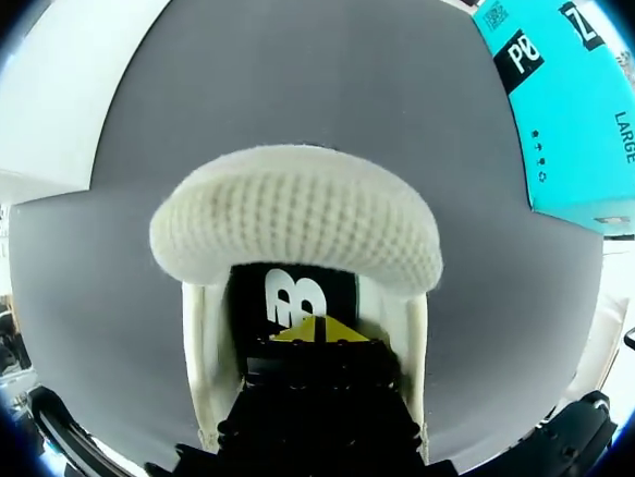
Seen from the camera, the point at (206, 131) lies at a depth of 5.3in.
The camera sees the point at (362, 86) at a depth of 5.5in.
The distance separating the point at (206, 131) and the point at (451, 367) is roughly 10.3in.
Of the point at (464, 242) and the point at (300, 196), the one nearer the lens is the point at (300, 196).
